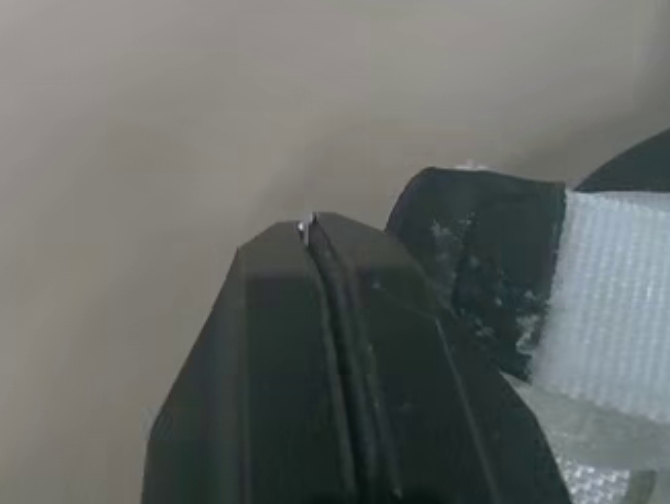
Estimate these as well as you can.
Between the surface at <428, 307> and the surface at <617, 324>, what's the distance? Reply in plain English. About 0.028 m, straight-line.
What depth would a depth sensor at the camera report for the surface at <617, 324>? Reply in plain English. Roughly 0.090 m.
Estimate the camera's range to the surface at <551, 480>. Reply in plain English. About 0.065 m.
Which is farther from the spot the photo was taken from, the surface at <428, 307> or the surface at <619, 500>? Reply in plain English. It's the surface at <619, 500>.
